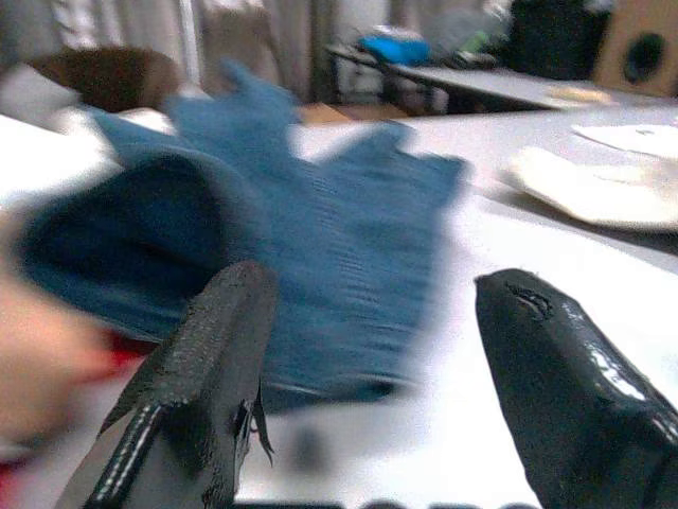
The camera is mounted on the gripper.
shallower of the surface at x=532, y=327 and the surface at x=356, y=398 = The surface at x=532, y=327
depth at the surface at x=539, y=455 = 7 cm
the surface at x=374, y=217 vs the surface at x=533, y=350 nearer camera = The surface at x=533, y=350
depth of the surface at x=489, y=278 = 9 cm
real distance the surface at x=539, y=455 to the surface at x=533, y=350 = 2 cm
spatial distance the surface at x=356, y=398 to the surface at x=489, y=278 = 13 cm
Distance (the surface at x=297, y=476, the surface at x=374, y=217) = 19 cm
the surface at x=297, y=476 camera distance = 17 cm
